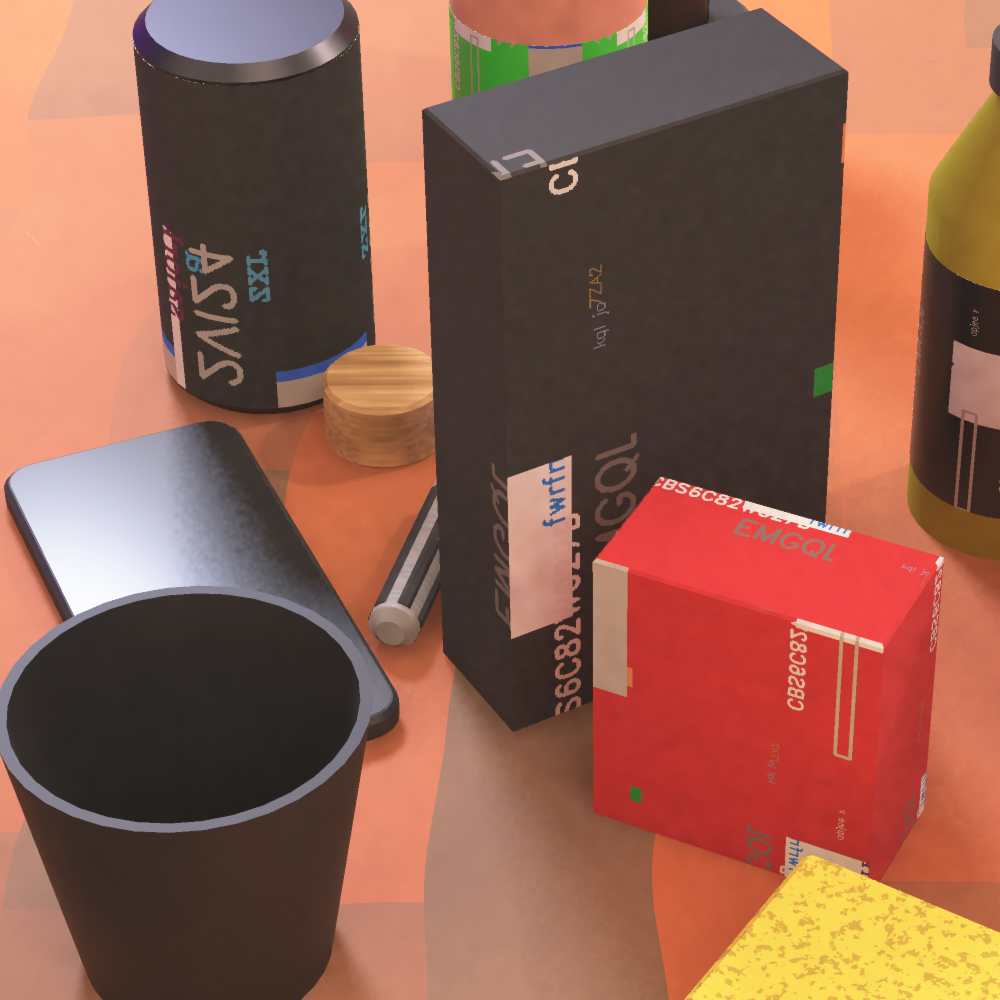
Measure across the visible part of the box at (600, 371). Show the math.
Physical span ~ 10.7 cm
Edges: (432, 378), (833, 362)
Span in the image = sqrt((833 - 432)**2 + (378 - 362)**2) = 401 px
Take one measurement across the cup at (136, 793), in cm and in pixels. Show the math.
Physical span ~ 7.9 cm
Edges: (15, 793), (357, 793)
Span in the image = 357 - 15 = 342 px
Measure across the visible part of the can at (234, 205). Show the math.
Physical span ~ 6.5 cm
Edges: (150, 210), (367, 199)
Span in the image = sqrt((367 - 150)**2 + (210 - 199)**2) = 217 px
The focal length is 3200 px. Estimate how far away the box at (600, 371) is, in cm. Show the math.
Distance from the camera = focal length * physical span / span in the image = 3200 * 10.7 / 401 = 85.4 cm
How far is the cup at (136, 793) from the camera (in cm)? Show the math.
Distance from the camera = focal length * physical span / span in the image = 3200 * 7.9 / 342 = 73.9 cm
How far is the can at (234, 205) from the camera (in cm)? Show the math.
Distance from the camera = focal length * physical span / span in the image = 3200 * 6.5 / 217 = 95.9 cm
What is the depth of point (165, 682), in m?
0.795
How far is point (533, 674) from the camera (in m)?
0.852
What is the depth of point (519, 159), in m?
0.763
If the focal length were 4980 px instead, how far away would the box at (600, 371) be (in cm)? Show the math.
Distance from the camera = focal length * physical span / span in the image = 4980 * 10.7 / 401 = 132.9 cm
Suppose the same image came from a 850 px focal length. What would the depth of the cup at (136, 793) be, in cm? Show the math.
Distance from the camera = focal length * physical span / span in the image = 850 * 7.9 / 342 = 19.6 cm
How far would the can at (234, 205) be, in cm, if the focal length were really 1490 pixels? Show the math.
Distance from the camera = focal length * physical span / span in the image = 1490 * 6.5 / 217 = 44.6 cm
